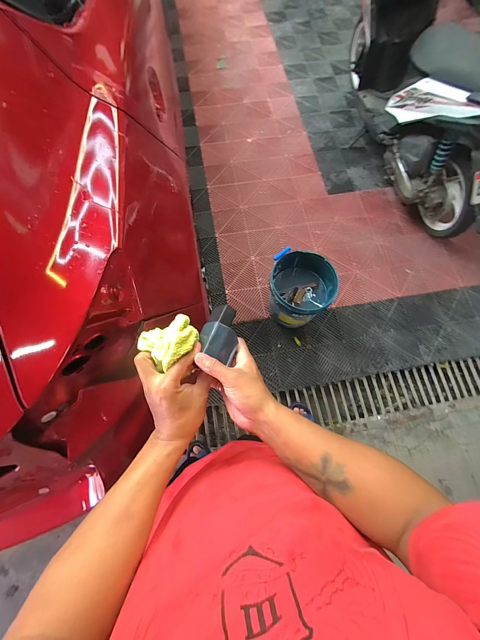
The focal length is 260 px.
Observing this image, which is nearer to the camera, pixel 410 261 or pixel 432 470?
pixel 432 470

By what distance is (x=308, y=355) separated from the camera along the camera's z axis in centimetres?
144.9

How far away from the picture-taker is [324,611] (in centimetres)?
18.1

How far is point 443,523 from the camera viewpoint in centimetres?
27.4

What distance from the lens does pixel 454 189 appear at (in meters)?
1.47

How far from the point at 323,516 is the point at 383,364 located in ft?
4.44

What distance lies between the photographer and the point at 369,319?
1513mm

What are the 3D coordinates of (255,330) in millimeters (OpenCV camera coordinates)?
(91, 59, 1499)

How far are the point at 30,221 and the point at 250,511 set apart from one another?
492 mm

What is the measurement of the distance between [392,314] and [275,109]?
1.85 metres

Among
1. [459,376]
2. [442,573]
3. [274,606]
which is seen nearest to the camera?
[274,606]

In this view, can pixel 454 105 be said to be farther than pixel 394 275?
No

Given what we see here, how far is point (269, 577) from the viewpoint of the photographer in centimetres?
22.6

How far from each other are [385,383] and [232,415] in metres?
1.34

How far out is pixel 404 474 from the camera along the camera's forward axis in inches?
13.01

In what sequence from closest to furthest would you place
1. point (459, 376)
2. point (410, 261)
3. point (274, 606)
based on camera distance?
point (274, 606) → point (459, 376) → point (410, 261)

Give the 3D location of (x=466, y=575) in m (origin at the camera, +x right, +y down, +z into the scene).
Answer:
(0.190, 0.214, 0.218)

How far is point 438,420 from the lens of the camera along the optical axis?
1.42 meters

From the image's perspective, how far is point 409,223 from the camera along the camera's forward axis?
180.6 centimetres

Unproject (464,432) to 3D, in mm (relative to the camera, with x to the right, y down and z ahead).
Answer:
(1158, 579, 1345)

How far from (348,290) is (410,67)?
4.066 feet

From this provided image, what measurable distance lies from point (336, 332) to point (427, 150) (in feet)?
3.64
